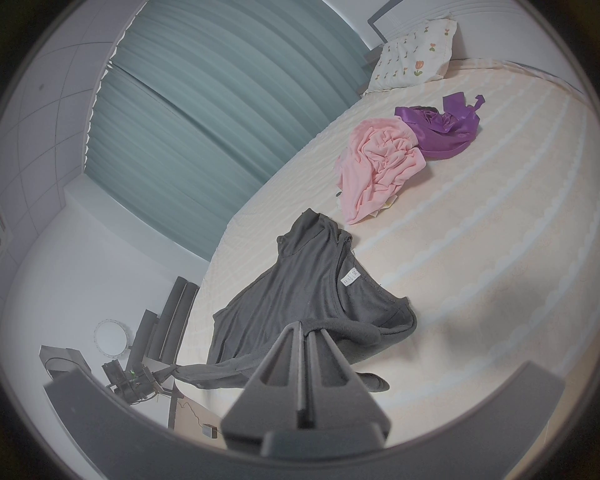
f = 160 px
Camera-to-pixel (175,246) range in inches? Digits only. 84.9
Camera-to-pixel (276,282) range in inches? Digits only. 15.8
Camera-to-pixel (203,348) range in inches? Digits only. 19.8
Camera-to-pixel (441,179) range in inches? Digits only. 8.8
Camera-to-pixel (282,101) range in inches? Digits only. 43.8
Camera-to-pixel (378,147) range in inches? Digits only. 10.1
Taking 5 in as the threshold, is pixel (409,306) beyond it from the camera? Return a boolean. True
